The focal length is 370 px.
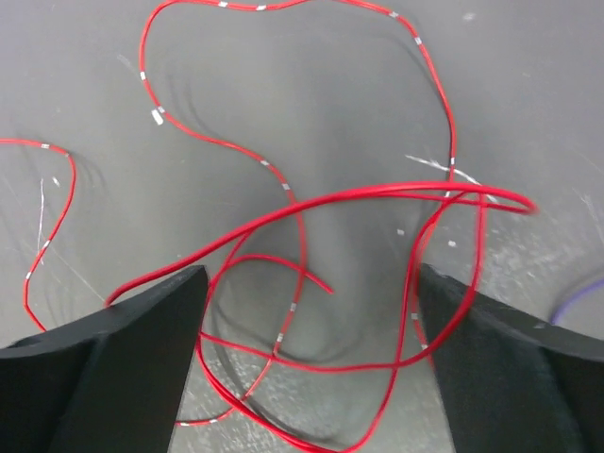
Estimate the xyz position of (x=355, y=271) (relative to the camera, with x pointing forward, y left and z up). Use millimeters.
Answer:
(156, -20, -19)

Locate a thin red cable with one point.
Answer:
(283, 221)

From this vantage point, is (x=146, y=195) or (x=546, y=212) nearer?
(x=546, y=212)

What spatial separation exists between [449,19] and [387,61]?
0.030 metres

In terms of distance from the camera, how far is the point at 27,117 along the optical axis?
184 millimetres

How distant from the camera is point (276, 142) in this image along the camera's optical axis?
0.162 m

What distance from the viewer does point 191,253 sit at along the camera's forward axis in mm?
168

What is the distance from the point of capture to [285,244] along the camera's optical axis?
0.527 feet

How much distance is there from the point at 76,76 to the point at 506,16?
7.72 inches

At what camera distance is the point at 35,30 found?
0.183m

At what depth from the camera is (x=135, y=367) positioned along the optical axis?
0.090 m

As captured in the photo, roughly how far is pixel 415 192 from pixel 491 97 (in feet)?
0.158

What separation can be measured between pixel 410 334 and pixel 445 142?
8.0 cm

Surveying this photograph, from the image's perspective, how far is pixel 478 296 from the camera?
0.105m

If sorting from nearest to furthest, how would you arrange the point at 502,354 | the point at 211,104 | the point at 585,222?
1. the point at 502,354
2. the point at 585,222
3. the point at 211,104

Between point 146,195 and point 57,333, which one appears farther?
point 146,195

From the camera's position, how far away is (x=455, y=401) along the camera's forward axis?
0.352ft

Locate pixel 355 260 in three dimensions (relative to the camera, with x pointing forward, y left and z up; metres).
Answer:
(0.156, -0.020, -0.014)
